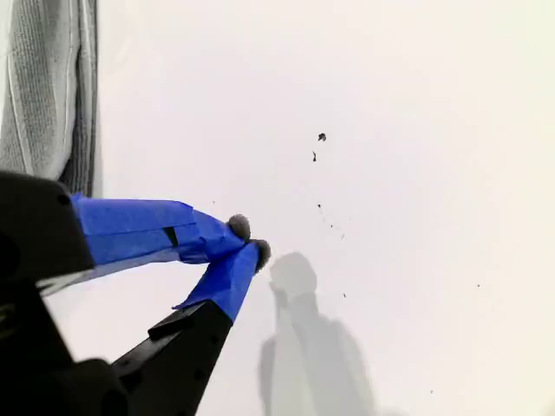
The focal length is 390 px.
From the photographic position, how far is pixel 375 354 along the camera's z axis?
0.141m

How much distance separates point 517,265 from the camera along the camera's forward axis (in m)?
0.120

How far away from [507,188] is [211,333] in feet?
0.330

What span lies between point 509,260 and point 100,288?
23.1 centimetres

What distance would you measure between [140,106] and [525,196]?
0.235 meters

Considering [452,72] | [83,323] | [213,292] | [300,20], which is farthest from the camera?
[83,323]

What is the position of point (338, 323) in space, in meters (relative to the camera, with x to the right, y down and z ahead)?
(0.022, 0.045, 0.152)

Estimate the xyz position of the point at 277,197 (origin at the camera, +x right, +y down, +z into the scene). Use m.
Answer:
(-0.001, -0.005, 0.182)

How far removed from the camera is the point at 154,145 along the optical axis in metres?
0.250

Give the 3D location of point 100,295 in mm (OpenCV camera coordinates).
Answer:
(-115, 56, 251)

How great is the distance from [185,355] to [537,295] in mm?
101

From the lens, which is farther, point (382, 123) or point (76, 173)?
point (76, 173)

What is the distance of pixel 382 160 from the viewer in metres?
0.153

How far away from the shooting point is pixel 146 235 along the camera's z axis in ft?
0.297

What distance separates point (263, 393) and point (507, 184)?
0.124 meters

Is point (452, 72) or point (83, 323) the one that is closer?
point (452, 72)

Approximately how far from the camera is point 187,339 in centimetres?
8.8

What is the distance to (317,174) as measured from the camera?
17.1 cm

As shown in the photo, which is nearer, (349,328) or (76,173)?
(349,328)

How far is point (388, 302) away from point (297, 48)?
12.7cm

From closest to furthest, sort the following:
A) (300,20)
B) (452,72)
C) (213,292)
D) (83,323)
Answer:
(213,292) → (452,72) → (300,20) → (83,323)

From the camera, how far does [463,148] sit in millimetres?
135

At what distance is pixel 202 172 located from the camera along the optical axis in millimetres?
218
